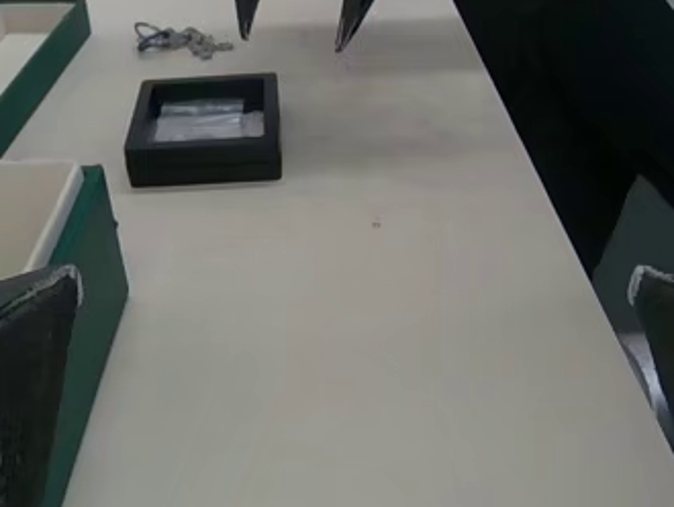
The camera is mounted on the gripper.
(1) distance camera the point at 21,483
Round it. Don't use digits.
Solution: Three inches.
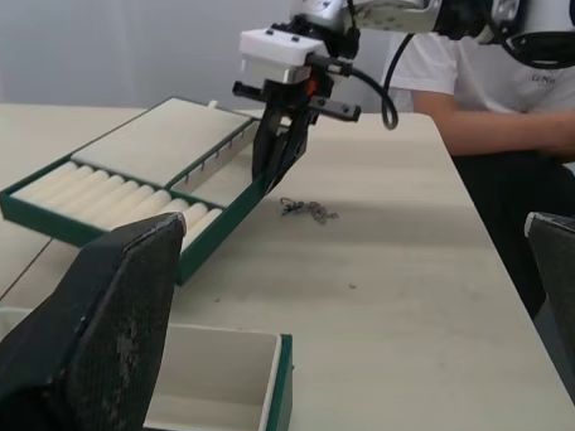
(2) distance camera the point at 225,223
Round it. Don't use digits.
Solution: Fourteen inches.
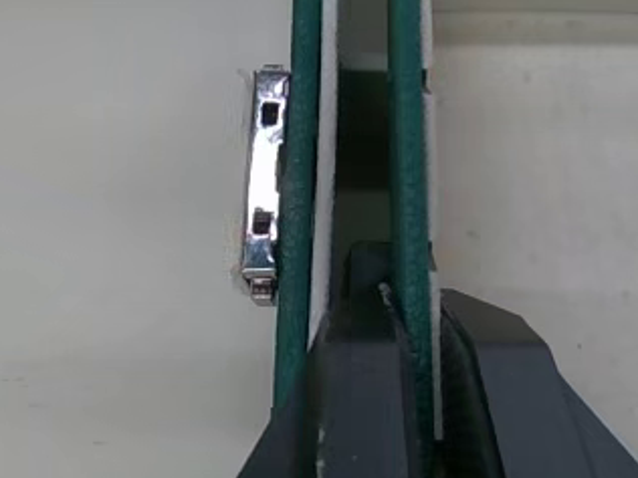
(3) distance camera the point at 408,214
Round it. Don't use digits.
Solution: Four inches.
